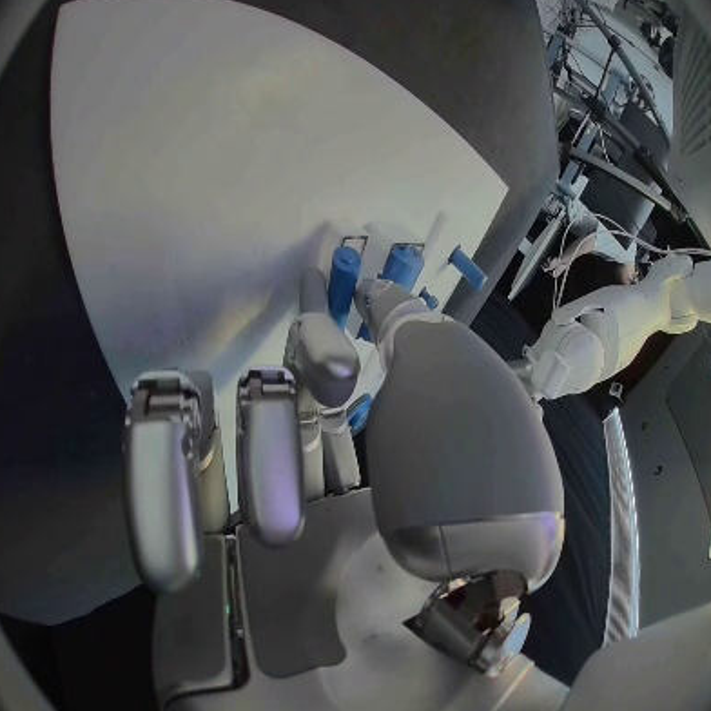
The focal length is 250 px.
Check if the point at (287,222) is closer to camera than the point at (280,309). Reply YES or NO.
YES
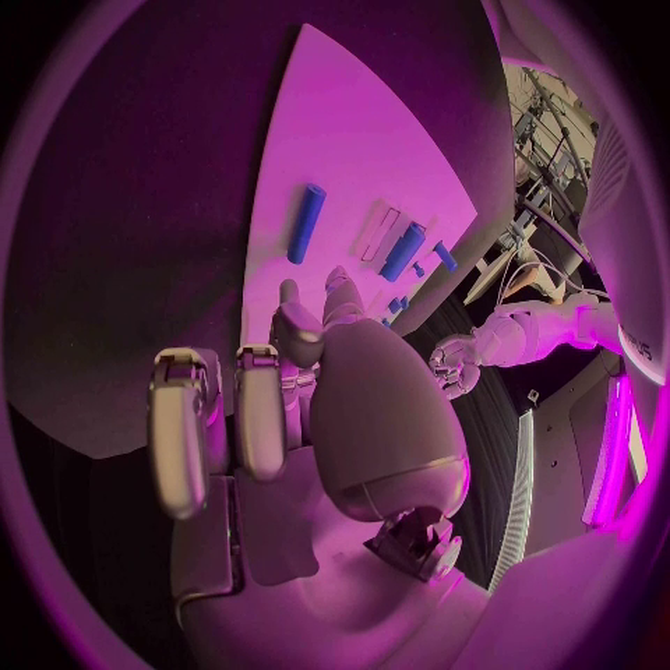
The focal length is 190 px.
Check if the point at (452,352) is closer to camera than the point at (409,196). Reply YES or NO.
NO
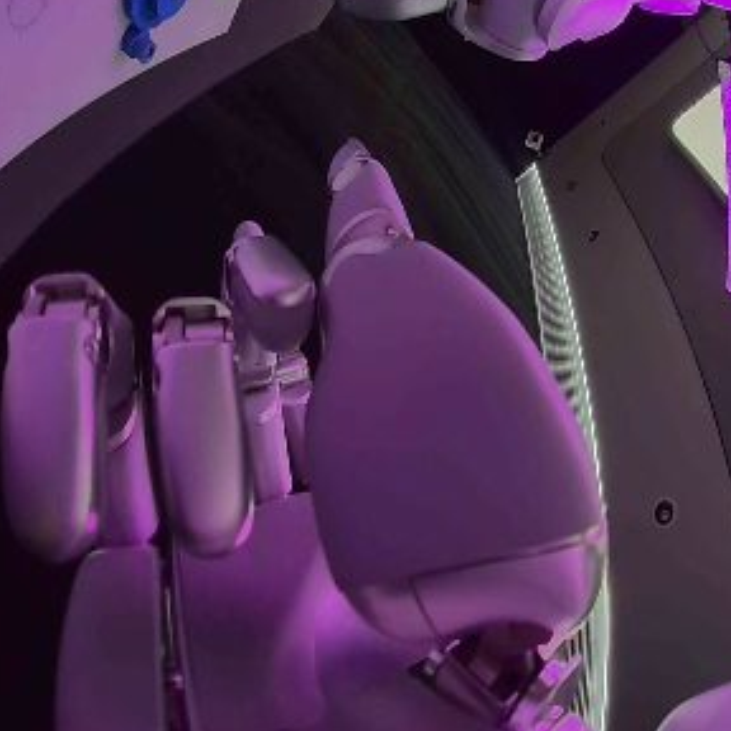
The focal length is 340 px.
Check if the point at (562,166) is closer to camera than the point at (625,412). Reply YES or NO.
NO
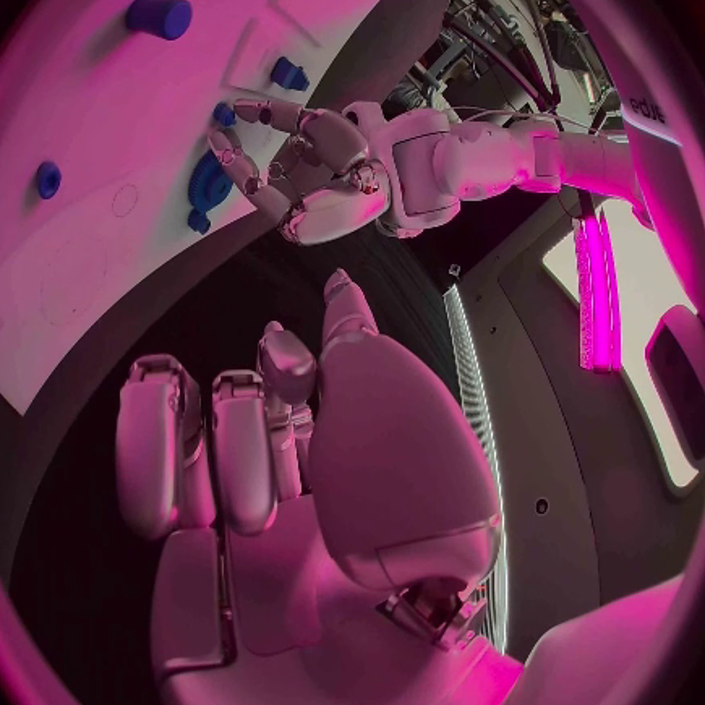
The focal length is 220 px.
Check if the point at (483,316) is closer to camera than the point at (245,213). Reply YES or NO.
NO
